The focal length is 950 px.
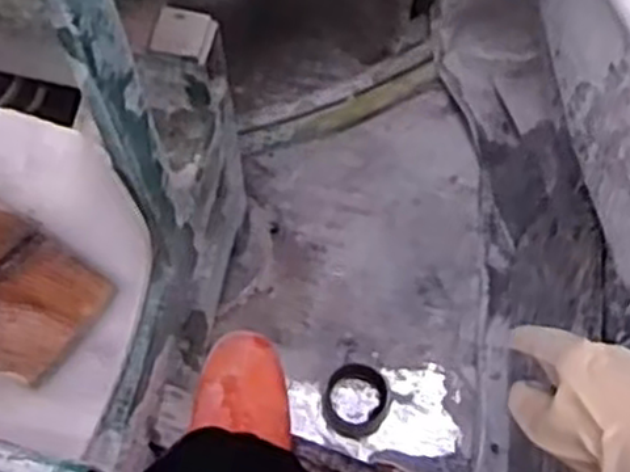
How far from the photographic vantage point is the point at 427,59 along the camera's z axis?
138.2 centimetres

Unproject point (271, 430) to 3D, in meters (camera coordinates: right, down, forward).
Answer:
(-0.042, 0.184, 0.883)

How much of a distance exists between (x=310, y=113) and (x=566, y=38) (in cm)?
47.3

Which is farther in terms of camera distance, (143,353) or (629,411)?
(143,353)

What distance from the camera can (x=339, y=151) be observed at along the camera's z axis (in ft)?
4.472

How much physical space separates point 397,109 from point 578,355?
89.6cm

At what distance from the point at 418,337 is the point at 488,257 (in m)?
0.154

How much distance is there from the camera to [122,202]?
0.881 meters

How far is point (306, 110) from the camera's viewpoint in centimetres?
135.3

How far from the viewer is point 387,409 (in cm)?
121.3

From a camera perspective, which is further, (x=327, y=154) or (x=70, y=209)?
(x=327, y=154)

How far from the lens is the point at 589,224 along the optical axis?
1.113 metres

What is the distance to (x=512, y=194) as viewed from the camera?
1.321 m

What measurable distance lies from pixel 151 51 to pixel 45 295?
23.9cm

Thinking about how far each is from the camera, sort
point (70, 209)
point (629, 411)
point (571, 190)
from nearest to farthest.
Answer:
point (629, 411)
point (70, 209)
point (571, 190)

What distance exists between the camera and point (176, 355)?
104.3cm

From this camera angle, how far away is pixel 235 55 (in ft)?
5.025

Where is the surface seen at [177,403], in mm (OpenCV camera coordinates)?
(-139, 169, 953)

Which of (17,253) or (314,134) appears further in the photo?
(314,134)

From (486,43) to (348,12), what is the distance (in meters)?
0.236

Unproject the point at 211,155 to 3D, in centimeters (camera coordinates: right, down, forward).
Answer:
(-10.5, -8.1, 98.6)

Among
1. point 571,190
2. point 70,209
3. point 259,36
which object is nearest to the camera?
point 70,209

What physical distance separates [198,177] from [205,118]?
57 mm
